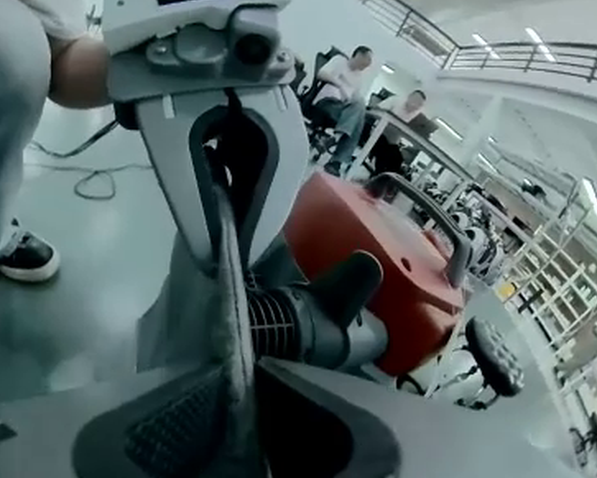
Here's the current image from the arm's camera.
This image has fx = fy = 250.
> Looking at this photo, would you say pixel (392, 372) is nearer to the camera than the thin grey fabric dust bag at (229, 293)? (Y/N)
N
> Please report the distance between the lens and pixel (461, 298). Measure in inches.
Pixel (461, 298) has a depth from the camera of 8.7 in.
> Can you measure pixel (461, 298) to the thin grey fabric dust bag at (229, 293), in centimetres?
Pixel (461, 298) and the thin grey fabric dust bag at (229, 293) are 22.0 cm apart.
